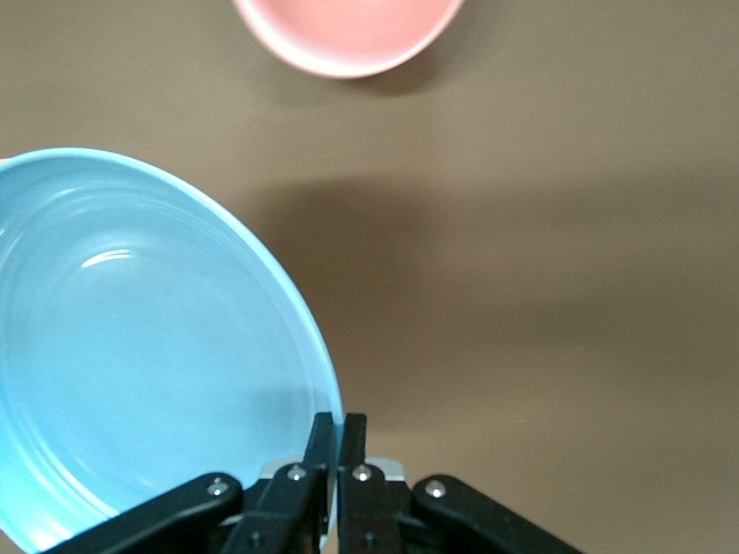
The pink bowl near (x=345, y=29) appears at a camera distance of 10.9 inches.
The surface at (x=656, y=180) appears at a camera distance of 11.4 inches.
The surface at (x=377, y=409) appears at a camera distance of 14.4 inches.
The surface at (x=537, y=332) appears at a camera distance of 13.0 inches.
